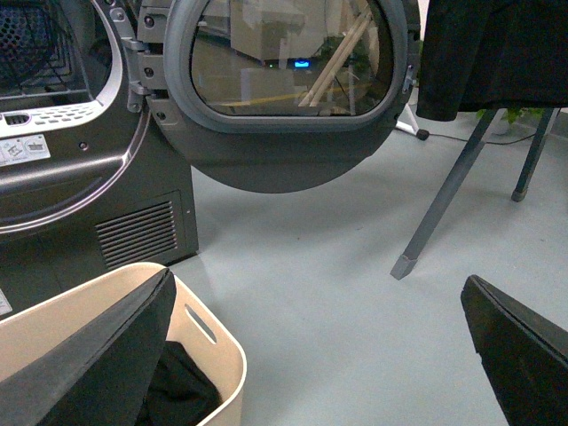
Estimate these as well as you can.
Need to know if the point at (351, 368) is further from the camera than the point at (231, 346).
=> yes
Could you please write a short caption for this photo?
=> A front-loading machine stands with its round door open in a room with a pale grey floor.
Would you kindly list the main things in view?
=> Machine with open door, beige basket, dark cloth, metal legs, gripper fingers
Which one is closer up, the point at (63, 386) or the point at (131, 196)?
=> the point at (63, 386)
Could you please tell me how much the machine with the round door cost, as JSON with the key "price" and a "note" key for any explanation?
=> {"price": null, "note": "The price can't be told from the photo."}
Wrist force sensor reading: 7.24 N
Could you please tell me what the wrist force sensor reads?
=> The wrist force sensor reads 7.24 N.
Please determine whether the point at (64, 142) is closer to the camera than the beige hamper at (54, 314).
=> no
